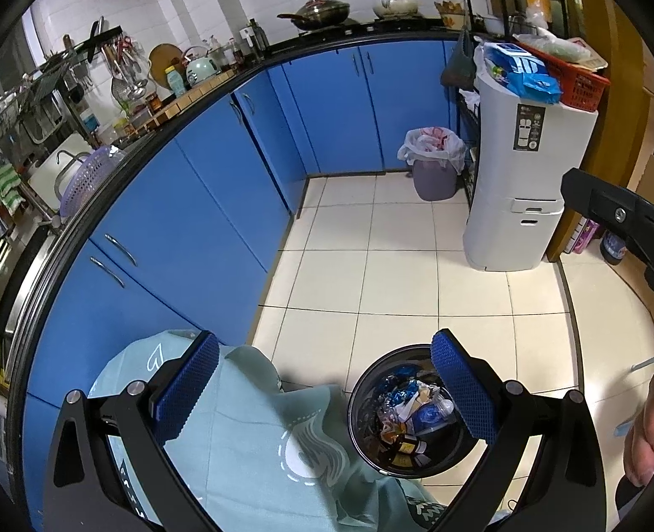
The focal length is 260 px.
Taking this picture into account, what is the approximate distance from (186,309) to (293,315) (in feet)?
1.436

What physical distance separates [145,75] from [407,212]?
1.473 metres

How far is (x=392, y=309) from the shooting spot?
90.6 centimetres

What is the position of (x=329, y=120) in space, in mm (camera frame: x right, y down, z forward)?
(13, -717, 1143)

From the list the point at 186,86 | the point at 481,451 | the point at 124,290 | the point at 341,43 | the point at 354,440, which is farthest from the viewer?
the point at 186,86

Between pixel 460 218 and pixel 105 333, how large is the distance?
1.320 meters

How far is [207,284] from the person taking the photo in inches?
29.18

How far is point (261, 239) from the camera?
1040 millimetres

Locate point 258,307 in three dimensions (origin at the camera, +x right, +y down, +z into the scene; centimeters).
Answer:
(-28.9, 17.4, 106.0)

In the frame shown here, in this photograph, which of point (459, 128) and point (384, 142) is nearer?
point (459, 128)

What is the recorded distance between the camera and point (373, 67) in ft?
2.832

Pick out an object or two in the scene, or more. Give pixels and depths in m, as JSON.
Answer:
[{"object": "pale green cloth", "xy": [250, 448], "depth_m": 0.223}, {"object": "black trash bin", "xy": [363, 397], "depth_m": 0.413}]

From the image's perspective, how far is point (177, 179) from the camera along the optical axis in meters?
0.599

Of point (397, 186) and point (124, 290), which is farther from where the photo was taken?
point (397, 186)

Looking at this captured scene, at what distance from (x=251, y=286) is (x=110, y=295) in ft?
1.922

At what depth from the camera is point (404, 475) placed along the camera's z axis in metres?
0.265

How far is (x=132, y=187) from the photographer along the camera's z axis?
463 millimetres

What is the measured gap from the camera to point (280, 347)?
92.8 cm
